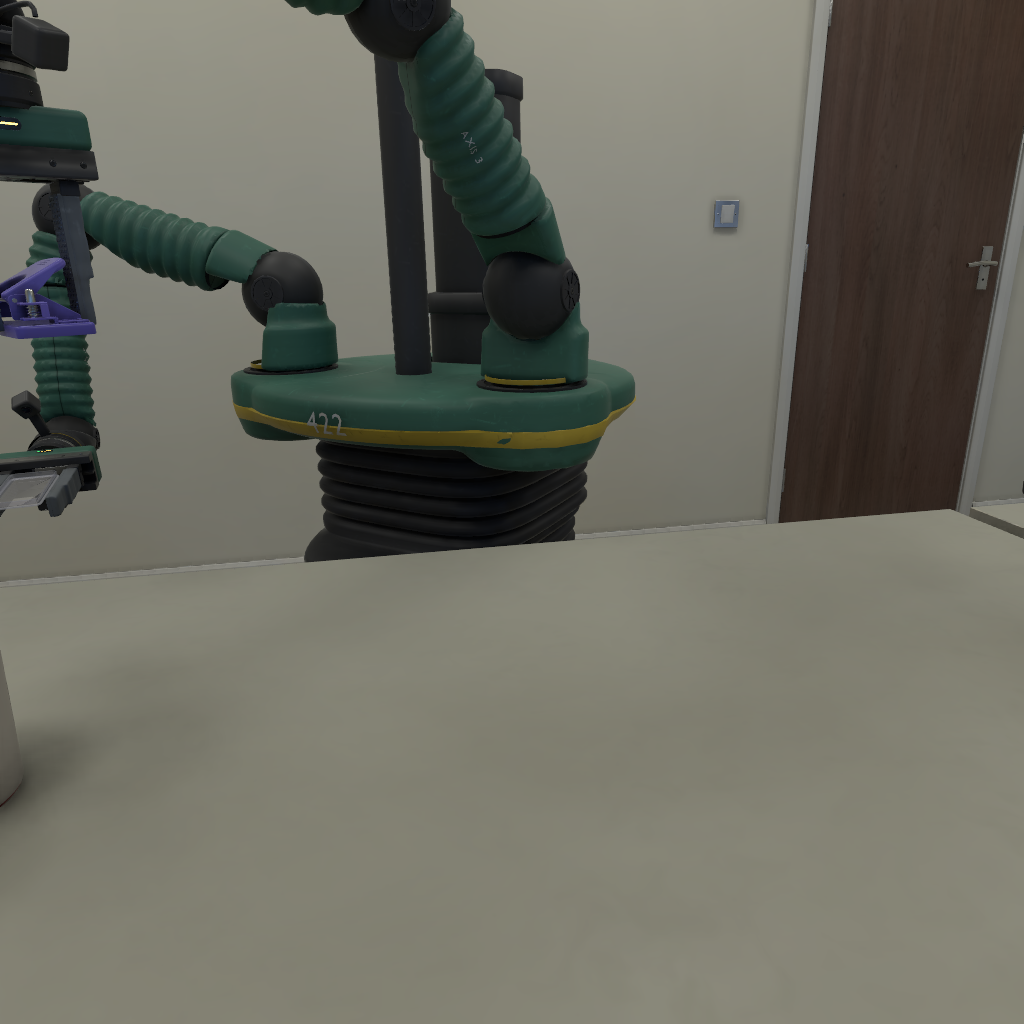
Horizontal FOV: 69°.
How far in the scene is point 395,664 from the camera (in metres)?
0.556

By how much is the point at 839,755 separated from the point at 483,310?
2.602 ft

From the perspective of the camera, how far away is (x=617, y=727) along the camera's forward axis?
47.5 cm

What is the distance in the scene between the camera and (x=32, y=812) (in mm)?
409

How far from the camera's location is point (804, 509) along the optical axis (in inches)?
113.22

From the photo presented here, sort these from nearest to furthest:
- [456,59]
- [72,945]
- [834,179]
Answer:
[72,945] → [456,59] → [834,179]

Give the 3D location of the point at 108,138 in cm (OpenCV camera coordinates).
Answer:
(-113.8, -105.4, 208.6)

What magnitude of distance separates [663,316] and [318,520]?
4.507 ft

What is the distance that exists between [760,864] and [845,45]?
2787mm

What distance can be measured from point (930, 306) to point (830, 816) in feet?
9.323

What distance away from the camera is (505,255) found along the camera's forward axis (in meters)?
0.818

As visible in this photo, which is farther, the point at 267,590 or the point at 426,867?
the point at 267,590

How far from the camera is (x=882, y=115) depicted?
8.102 ft

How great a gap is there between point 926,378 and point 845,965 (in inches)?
116.27

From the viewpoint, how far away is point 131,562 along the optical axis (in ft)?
8.062

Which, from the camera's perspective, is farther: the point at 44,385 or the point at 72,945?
the point at 44,385

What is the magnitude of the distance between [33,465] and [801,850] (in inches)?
36.87

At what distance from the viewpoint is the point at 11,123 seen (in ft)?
1.714

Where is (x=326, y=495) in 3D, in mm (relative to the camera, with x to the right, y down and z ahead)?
(-271, -24, 1082)

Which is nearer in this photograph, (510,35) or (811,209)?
(510,35)

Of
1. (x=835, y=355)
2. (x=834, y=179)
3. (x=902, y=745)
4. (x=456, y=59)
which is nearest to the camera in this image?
(x=902, y=745)

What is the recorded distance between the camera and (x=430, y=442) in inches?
33.26

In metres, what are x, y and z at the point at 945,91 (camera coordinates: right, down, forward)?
(1.456, -1.412, 2.484)
